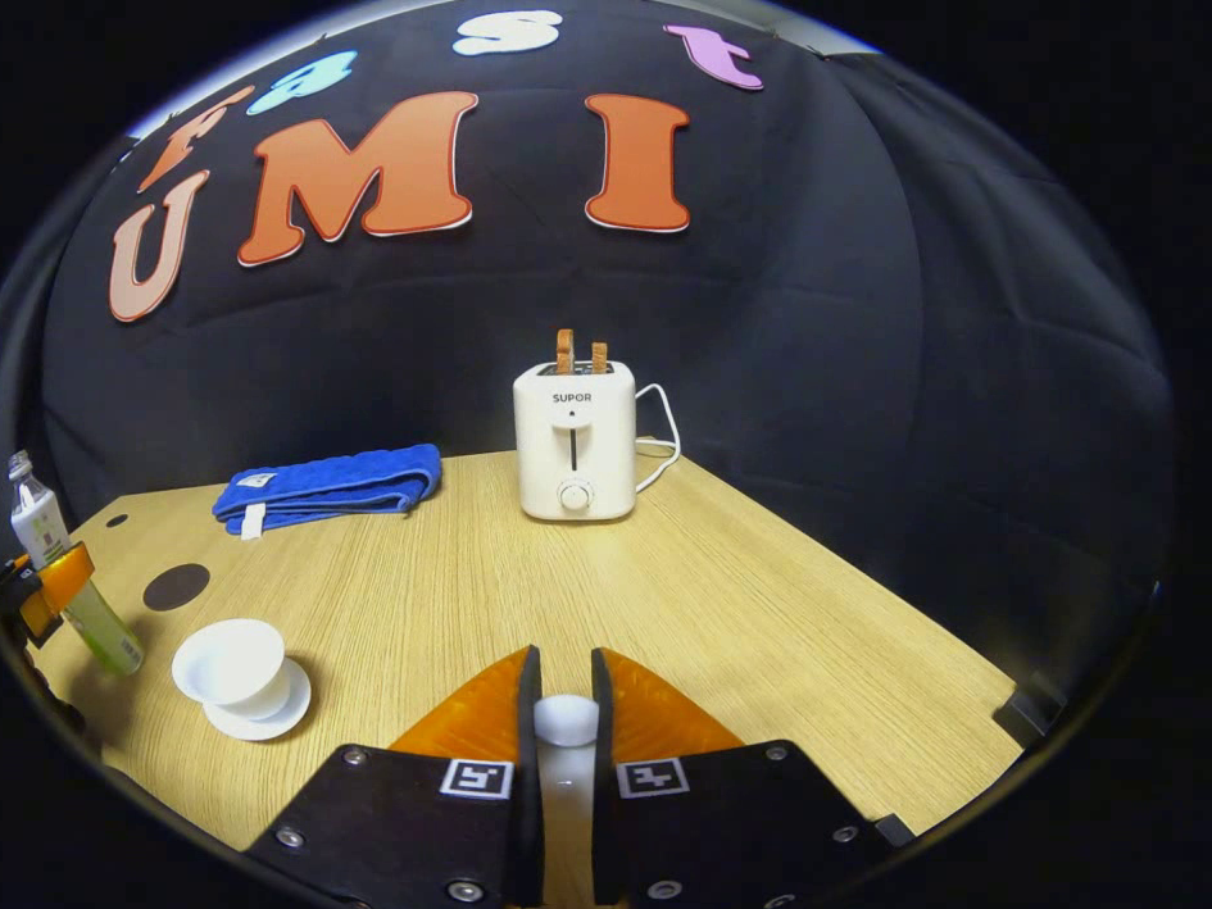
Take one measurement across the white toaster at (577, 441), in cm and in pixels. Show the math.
Real span ≈ 12.6 cm
Edges: (516, 441), (635, 441)
Span in pixels = 635 - 516 = 119 px
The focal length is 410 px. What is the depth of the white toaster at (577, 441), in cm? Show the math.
Depth = focal length * real span / span in pixels = 410 * 12.6 / 119 = 43.4 cm
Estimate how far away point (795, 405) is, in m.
0.68
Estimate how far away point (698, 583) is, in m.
0.32
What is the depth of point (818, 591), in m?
0.29
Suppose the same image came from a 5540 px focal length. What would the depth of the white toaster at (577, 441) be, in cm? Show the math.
Depth = focal length * real span / span in pixels = 5540 * 12.6 / 119 = 586.6 cm
